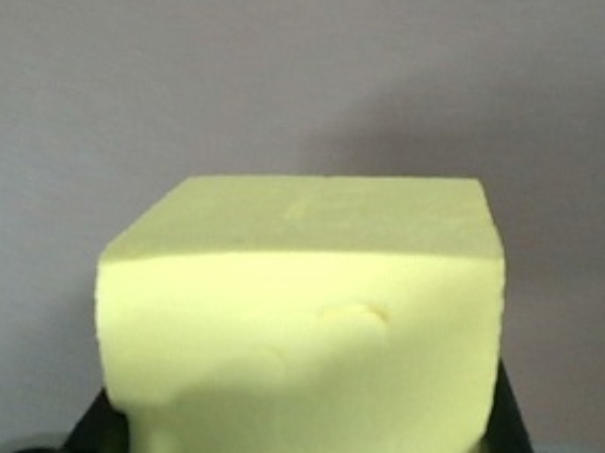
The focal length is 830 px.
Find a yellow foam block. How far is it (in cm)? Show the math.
Pixel: (299, 327)
Edge pixels: (108, 393), (490, 393)
Size in pixels = 490 - 108 = 382 px
Physical size: about 5.8 cm
Depth = focal length * physical size / size in pixels = 830 * 5.8 / 382 = 12.6 cm
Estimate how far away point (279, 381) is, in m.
0.123
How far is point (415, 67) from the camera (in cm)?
24.6
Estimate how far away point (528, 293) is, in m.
0.250
